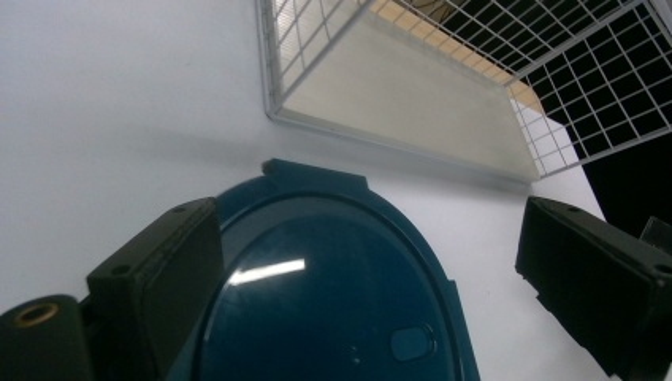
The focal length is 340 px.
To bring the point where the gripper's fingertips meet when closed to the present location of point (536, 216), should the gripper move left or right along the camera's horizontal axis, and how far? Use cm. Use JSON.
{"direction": "right", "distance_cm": 4.1}

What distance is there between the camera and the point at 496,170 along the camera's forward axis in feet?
1.301

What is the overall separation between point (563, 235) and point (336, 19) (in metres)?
0.283

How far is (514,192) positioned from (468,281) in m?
0.181

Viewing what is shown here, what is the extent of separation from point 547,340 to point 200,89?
1.287 ft

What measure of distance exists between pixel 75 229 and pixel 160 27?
0.129 meters

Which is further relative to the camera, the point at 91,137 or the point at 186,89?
the point at 186,89

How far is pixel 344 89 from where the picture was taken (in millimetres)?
277

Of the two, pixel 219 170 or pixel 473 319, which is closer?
pixel 219 170

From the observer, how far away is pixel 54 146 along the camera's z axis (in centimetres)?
15.2

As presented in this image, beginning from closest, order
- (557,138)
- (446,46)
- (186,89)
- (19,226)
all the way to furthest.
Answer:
(19,226) → (186,89) → (446,46) → (557,138)

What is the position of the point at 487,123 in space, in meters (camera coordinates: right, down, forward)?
(0.188, -0.082, 0.421)

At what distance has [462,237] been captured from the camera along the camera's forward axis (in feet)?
1.046

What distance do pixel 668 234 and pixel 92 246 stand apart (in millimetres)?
414

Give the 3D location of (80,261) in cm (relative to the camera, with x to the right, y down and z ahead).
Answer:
(-10.7, 3.0, 14.3)

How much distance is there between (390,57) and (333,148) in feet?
0.451

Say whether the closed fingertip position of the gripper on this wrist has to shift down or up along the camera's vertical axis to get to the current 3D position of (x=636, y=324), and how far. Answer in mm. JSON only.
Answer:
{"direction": "down", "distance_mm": 18}

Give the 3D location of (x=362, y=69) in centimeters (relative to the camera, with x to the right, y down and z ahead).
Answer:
(2.4, -10.6, 30.1)

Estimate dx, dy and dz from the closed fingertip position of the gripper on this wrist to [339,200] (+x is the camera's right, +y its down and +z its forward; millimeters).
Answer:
(-8, -2, 46)

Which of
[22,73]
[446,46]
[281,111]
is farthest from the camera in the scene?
[446,46]

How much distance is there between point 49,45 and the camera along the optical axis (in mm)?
167

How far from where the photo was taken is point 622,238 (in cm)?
7.2

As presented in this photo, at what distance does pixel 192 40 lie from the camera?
0.215m

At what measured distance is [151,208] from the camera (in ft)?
0.549

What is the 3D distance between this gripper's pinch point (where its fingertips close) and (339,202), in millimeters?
47

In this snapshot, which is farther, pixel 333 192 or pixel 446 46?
pixel 446 46

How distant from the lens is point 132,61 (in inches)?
7.44
